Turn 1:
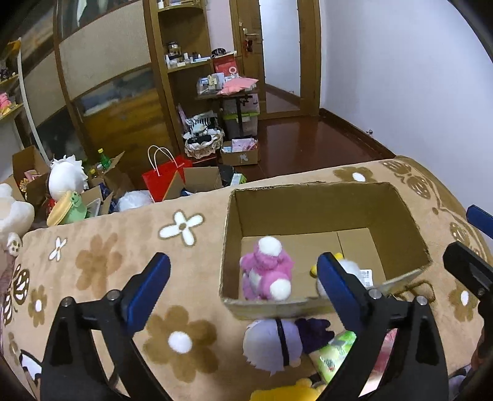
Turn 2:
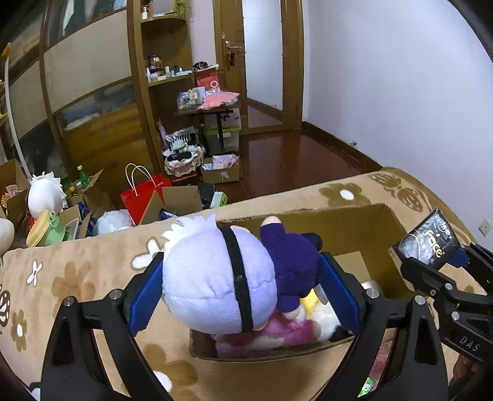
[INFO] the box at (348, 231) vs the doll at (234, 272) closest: The doll.
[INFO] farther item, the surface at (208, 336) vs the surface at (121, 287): The surface at (121, 287).
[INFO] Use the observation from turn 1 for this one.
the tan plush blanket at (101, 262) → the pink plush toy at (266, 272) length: 0.34 metres.
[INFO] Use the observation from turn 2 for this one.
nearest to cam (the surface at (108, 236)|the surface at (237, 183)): The surface at (108, 236).
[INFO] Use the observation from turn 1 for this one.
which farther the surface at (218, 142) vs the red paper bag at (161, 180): The surface at (218, 142).
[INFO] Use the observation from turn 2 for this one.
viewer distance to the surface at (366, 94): 1.11 metres.
